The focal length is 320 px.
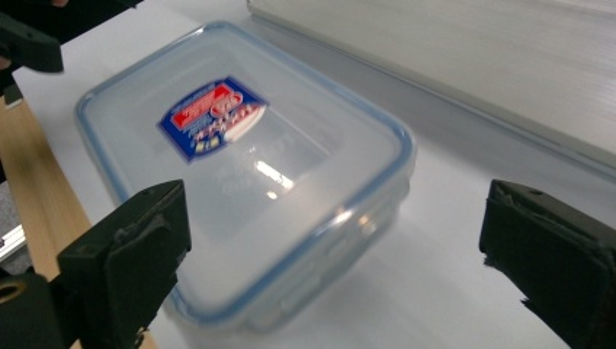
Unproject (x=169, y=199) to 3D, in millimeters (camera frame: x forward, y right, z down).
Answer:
(78, -34, 6)

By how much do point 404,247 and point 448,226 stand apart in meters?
0.029

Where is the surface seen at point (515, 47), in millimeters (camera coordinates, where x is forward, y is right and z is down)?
(235, 156, -95)

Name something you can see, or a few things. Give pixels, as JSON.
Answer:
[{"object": "box", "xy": [240, 166]}]

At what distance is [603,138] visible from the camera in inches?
7.03

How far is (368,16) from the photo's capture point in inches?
11.62

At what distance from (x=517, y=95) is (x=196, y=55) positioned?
212 mm

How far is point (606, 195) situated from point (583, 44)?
0.389 feet

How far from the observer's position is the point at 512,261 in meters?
0.079

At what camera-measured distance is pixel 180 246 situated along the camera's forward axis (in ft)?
0.269

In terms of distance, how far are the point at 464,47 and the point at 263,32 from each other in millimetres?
203

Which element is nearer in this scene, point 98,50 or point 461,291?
point 461,291

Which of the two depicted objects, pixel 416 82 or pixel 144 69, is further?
pixel 416 82

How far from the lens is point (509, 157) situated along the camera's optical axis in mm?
200

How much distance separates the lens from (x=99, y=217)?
0.782 ft

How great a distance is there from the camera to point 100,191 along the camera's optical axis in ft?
0.832

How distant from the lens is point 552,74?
21.3cm
